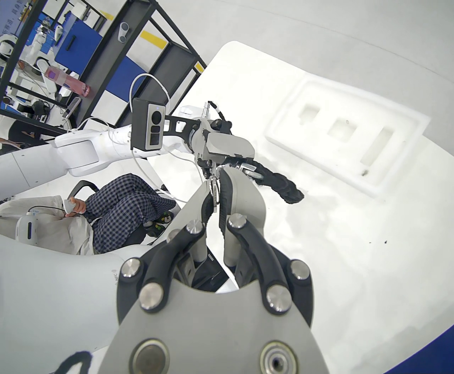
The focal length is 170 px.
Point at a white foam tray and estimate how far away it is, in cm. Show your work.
Pixel: (355, 134)
Edges: (323, 169), (366, 91)
Apparent size = √((366 - 323)² + (169 - 91)²) = 89 px
Real size ≈ 21.3 cm
Distance = focal length · real size / apparent size = 170 · 21.3 / 89 = 40.7 cm
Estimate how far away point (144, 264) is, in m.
0.071
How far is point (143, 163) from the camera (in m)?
1.717
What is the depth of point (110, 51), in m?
0.860
